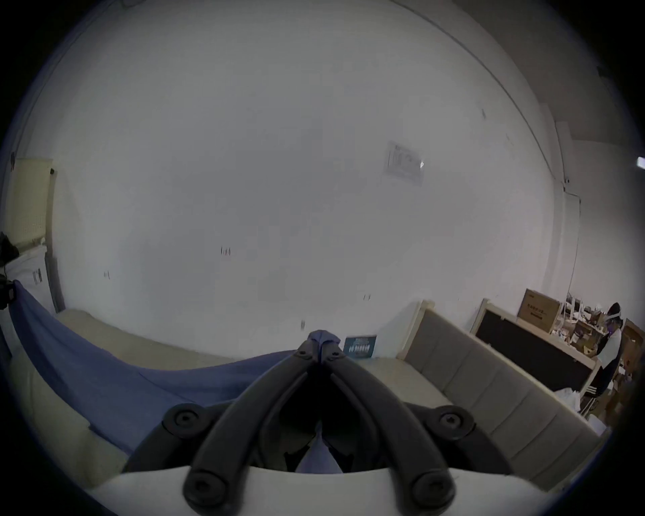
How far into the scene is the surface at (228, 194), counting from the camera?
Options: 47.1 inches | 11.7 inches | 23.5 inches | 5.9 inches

23.5 inches

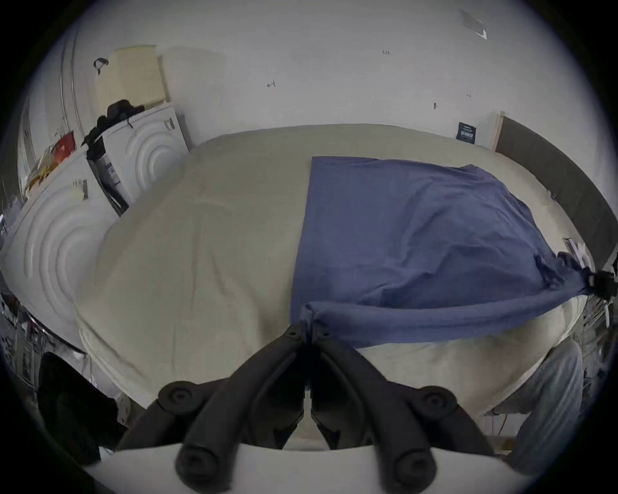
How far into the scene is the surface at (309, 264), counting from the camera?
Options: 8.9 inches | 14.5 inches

8.9 inches

